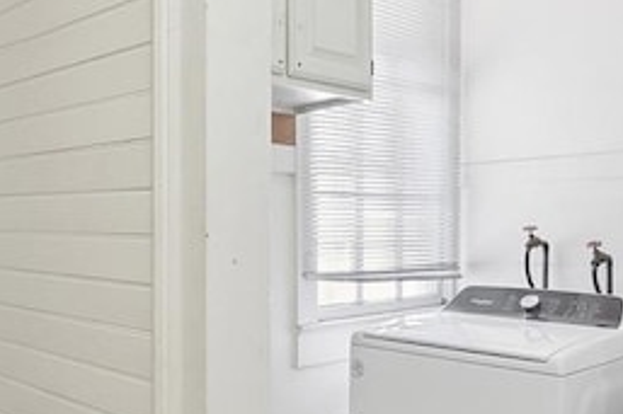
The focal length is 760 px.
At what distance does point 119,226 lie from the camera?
4.47 feet

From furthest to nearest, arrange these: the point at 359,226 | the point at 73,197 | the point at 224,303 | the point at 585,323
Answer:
the point at 359,226, the point at 585,323, the point at 73,197, the point at 224,303

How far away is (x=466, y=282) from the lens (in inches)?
139

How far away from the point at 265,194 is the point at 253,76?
0.67 ft

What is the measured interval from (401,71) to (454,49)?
0.39 m

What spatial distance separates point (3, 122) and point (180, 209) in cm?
67

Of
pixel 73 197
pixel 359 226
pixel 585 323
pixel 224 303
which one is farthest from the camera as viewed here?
pixel 359 226

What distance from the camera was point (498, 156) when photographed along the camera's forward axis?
3.45 meters

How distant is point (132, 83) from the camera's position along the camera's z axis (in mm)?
1348

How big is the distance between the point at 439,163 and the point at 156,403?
2.38 meters

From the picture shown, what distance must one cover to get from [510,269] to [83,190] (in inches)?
91.4

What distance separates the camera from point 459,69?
3559 mm

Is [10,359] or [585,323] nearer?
[10,359]

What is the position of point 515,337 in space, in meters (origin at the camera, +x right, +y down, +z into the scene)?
(0.62, 0.41, 2.46)

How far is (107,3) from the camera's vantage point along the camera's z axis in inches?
55.2

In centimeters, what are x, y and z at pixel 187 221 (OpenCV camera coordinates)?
(-21, 3, 126)

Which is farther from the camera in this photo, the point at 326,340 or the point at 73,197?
the point at 326,340

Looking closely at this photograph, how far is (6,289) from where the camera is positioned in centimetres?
166

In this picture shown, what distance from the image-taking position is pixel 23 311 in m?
1.60

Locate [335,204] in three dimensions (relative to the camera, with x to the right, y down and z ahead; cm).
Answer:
(8, -1, 300)

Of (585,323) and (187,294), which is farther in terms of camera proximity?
(585,323)

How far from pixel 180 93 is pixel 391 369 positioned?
1.54 metres

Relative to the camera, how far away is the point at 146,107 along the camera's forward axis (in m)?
1.32
